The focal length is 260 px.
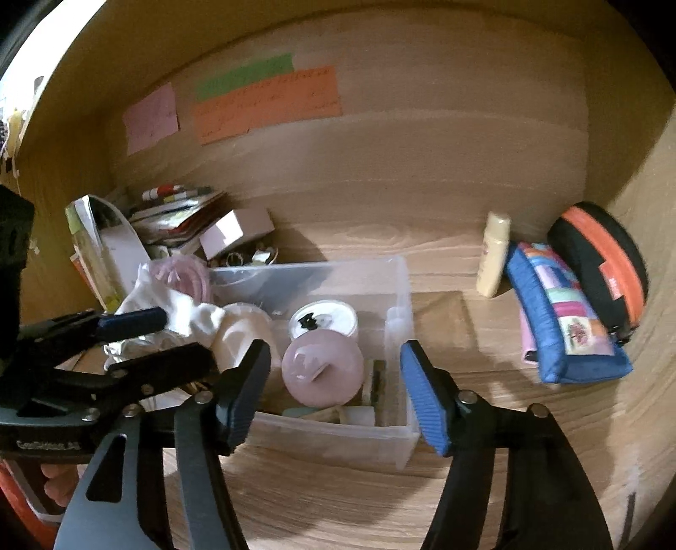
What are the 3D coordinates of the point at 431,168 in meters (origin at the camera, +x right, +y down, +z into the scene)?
(0.111, -0.129, 0.264)

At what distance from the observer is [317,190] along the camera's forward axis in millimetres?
312

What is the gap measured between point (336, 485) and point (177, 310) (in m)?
0.188

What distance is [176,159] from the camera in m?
0.320

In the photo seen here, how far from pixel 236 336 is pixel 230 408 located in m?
0.138

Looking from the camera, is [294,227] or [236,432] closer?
[236,432]

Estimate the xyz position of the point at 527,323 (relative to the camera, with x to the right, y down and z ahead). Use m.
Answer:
(0.185, 0.040, 0.197)

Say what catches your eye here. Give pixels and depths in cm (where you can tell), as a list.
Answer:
- clear plastic bin (397,292)
- wooden worktop (338,504): 13.3 cm

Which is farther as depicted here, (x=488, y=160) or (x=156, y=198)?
(x=156, y=198)

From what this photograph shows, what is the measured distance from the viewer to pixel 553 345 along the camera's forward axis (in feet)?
0.481

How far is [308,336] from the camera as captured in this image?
0.190 meters

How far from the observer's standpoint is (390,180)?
0.285 meters

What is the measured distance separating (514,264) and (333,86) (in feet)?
0.927

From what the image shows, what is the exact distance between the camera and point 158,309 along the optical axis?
15.9 cm

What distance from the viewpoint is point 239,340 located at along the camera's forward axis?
0.197 metres

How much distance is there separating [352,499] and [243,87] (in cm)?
42.8

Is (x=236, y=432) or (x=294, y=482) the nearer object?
(x=236, y=432)

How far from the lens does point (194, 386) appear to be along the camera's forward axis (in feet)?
0.509
